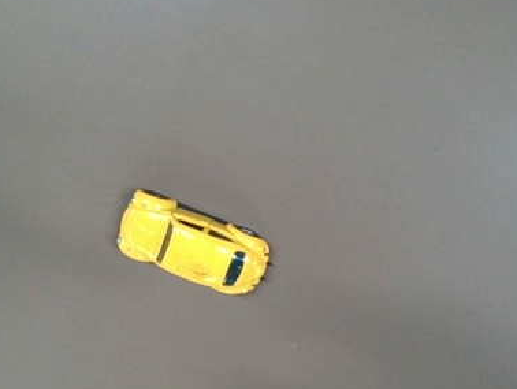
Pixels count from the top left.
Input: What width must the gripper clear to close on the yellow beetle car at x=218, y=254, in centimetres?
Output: Approximately 5.0 cm.
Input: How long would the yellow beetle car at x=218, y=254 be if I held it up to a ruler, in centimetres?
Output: Around 10.6 cm, longest side.
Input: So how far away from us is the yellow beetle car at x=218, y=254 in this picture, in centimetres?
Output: I'd estimate 35.3 cm.
